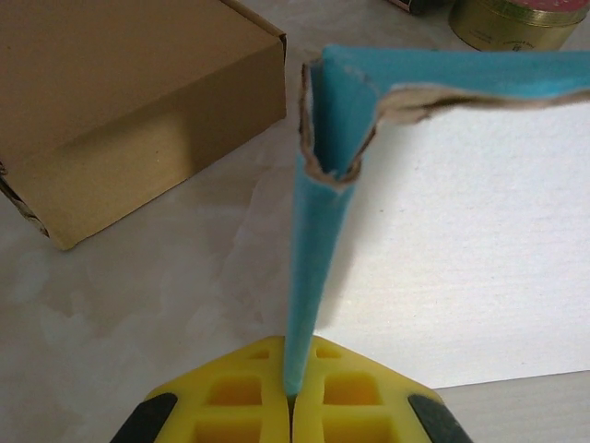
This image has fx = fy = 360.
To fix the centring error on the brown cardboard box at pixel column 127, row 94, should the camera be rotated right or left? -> left
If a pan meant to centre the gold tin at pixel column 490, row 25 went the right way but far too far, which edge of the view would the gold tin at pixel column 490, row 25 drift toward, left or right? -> left
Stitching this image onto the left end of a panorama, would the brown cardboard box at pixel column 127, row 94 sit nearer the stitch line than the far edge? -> no
